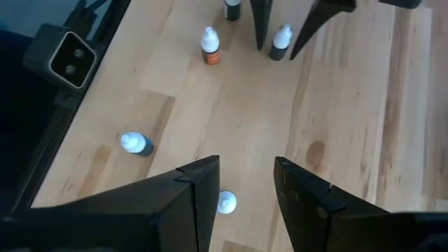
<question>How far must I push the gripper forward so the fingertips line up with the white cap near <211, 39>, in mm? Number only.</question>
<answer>137</answer>
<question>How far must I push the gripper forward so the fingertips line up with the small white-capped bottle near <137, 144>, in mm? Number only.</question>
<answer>80</answer>
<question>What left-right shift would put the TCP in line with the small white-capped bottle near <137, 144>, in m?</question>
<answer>0.088 to the left</answer>
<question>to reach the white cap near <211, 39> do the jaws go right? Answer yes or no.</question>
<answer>no</answer>
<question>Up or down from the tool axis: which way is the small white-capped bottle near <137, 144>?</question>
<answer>down</answer>
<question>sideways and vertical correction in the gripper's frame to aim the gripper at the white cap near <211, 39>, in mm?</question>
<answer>27 to the left and 58 up</answer>
